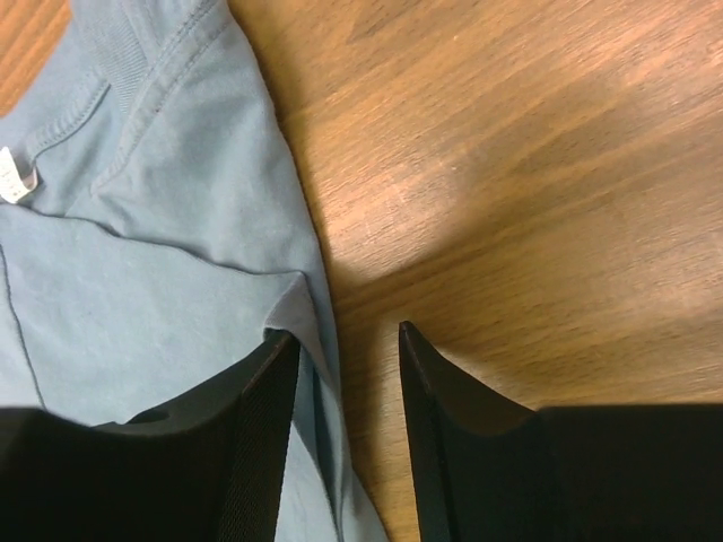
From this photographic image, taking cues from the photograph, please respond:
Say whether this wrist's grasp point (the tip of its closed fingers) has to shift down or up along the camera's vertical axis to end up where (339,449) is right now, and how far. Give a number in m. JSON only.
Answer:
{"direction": "down", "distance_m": 0.045}

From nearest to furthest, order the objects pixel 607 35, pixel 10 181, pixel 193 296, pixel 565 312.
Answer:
pixel 607 35 → pixel 565 312 → pixel 193 296 → pixel 10 181

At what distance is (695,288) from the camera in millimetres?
116

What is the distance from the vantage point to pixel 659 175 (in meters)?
0.113

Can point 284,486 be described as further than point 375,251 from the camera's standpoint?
Yes

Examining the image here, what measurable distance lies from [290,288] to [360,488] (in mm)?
88

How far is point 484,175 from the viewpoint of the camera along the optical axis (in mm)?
130

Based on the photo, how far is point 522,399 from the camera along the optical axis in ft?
0.470

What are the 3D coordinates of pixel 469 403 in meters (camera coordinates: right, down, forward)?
(0.019, 0.024, 0.081)

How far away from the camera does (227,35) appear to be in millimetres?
134

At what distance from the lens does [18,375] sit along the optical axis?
252 millimetres

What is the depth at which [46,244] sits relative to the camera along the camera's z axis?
208mm

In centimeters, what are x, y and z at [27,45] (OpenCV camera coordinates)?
(-14.4, -9.7, 18.7)

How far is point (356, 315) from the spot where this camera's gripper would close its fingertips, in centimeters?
1.2

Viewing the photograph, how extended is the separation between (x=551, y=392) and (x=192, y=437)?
4.52 inches

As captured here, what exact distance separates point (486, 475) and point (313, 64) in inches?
5.14

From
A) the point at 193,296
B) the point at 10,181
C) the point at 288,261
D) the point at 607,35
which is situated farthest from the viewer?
the point at 10,181

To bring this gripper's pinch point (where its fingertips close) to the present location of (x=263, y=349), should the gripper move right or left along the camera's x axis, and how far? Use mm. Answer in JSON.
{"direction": "left", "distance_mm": 21}

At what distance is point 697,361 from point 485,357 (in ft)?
0.189

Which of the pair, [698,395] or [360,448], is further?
[360,448]

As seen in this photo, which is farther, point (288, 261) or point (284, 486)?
point (284, 486)

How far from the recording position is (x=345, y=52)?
13.6cm

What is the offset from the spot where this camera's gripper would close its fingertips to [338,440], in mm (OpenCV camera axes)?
(-3, 41, 12)

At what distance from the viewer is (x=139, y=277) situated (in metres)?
0.189

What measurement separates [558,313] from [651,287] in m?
0.025

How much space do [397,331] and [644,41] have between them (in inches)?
4.21

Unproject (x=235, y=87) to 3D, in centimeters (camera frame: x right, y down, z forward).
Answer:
(-4.1, -5.9, 14.0)
